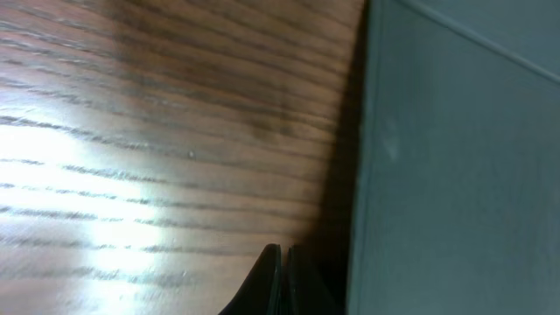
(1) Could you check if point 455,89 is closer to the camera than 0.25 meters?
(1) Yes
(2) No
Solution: (1)
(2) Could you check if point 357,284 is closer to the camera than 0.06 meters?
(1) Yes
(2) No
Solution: (2)
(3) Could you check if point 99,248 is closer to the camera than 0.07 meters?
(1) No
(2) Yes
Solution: (1)
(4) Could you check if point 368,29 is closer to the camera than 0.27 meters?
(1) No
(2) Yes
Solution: (2)
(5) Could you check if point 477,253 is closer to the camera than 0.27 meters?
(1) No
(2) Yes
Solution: (2)
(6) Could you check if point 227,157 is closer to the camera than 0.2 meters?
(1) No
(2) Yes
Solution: (2)
